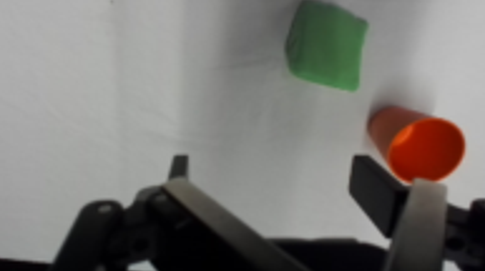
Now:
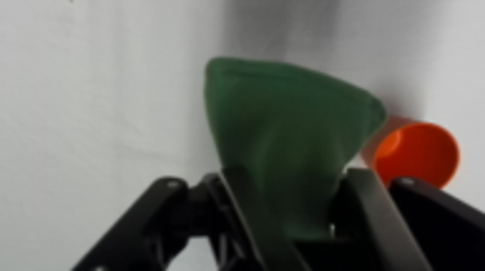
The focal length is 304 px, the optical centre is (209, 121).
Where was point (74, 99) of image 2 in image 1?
[109, 91]
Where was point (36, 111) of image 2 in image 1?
[74, 102]
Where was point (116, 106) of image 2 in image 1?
[148, 98]
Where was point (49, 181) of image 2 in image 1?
[84, 166]
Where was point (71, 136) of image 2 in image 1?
[106, 125]
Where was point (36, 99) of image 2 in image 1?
[74, 91]
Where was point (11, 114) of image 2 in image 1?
[50, 104]
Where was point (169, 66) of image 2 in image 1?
[198, 62]
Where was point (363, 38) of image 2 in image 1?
[380, 37]
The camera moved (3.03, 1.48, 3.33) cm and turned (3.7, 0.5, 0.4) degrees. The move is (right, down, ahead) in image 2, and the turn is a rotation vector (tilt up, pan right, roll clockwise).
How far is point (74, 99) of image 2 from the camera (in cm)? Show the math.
In image 1: (109, 91)
Lens distortion: small
With the camera's turn undone = (109, 91) rotated by (-3.7, -0.5, -0.4) degrees = (106, 111)
Shift in x = 106 - 74 = 32 px
Pixels from centre = 106 - 209 = -103 px
Depth = (focal length · move right - pixels from centre · move ahead) / shift = (304 · 3.03 - (-103) · 3.33) / 32 = (921.12 - (-342.99)) / 32 = 1264.11 / 32 = 39.5 cm
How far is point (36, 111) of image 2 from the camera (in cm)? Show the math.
In image 1: (74, 102)
Lens distortion: small
With the camera's turn undone = (74, 102) rotated by (-3.7, -0.5, -0.4) degrees = (71, 123)
Shift in x = 71 - 36 = 35 px
Pixels from centre = 71 - 209 = -138 px
Depth = (focal length · move right - pixels from centre · move ahead) / shift = (304 · 3.03 - (-138) · 3.33) / 35 = (921.12 - (-459.54)) / 35 = 1380.66 / 35 = 39.4 cm
